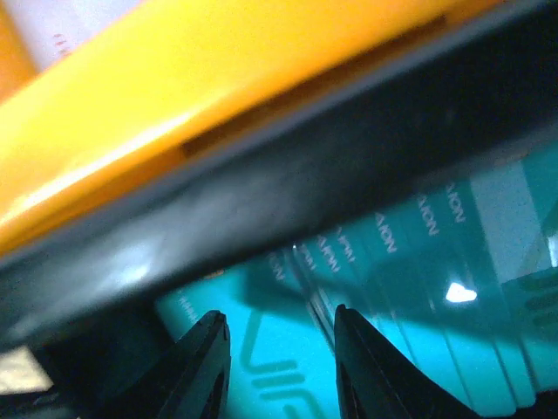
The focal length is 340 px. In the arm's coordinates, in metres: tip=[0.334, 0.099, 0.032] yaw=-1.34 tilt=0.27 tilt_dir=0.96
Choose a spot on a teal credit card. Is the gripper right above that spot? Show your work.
Teal credit card: pixel (450, 270)
Spot straight below the gripper: (286, 313)
Gap right in the image ≈ 0.045 m
Gap up in the image ≈ 0.016 m
Image right, in the arm's axes = (cos(yaw), sin(yaw)) = (cos(-1.34), sin(-1.34)) = (0.229, -0.973)
Image up, in the arm's axes = (-sin(yaw), cos(yaw)) = (0.973, 0.229)
Move = gap right × image right + gap up × image up = 0.045 × (0.229, -0.973) + 0.016 × (0.973, 0.229) = (0.026, -0.040) m
Goal = tip + move = (0.334, 0.099) + (0.026, -0.040) = (0.360, 0.059) m
Distance to move = √(0.026² + (-0.040)²) = 0.048 m
Lined up (within 0.02 m)? 0.048 ≥ 0.02, so no
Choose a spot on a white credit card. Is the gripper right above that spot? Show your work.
White credit card: pixel (53, 26)
Spot straight below the gripper: (286, 313)
Gap right in the image ≈ -0.070 m
Gap up in the image ≈ 0.084 m
Image right, in the arm's axes = (cos(yaw), sin(yaw)) = (cos(-1.34), sin(-1.34)) = (0.229, -0.973)
Image up, in the arm's axes = (-sin(yaw), cos(yaw)) = (0.973, 0.229)
Move = gap right × image right + gap up × image up = -0.070 × (0.229, -0.973) + 0.084 × (0.973, 0.229) = (0.066, 0.087) m
Goal = tip + move = (0.334, 0.099) + (0.066, 0.087) = (0.400, 0.186) m
Distance to move = √(0.066² + 0.087²) = 0.109 m
Lined up (within 0.02 m)? 0.109 ≥ 0.02, so no
